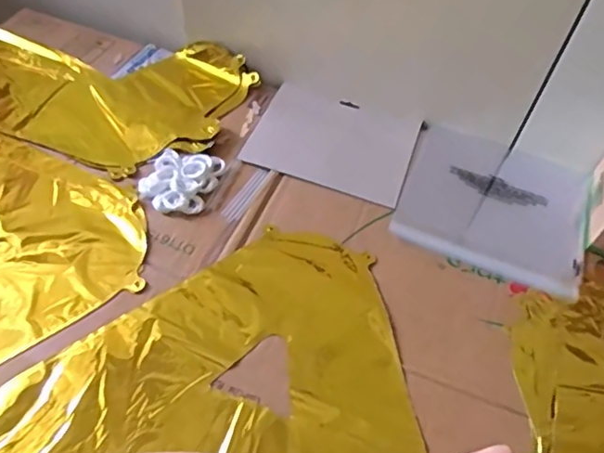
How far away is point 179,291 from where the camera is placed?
54.2 centimetres

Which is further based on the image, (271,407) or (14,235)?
(14,235)

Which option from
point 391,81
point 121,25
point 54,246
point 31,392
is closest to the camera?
point 31,392

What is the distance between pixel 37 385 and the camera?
0.482 m

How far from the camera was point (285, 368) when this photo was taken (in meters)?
0.501

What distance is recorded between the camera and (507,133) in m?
0.703

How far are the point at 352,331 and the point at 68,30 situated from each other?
606mm

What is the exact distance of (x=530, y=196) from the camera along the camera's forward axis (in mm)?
657

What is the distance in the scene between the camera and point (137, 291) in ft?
1.762

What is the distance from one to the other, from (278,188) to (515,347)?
0.971 ft

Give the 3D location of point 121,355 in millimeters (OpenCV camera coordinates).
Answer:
(-164, 117, 499)

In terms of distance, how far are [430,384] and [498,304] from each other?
12.0 centimetres

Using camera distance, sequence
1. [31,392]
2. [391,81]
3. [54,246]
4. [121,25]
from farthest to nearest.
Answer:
[121,25] → [391,81] → [54,246] → [31,392]

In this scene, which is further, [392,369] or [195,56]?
[195,56]

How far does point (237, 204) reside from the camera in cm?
61.6

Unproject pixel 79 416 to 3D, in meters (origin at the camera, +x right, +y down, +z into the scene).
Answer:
(-0.188, 0.160, 0.463)

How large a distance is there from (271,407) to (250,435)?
0.098 feet

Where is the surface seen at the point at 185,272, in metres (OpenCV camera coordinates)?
(-0.119, 0.047, 0.558)

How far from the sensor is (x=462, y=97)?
0.690 meters

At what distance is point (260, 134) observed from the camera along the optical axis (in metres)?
0.695

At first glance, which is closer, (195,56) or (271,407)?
(271,407)

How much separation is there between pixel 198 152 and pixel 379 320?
0.290m

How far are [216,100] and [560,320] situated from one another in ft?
1.575
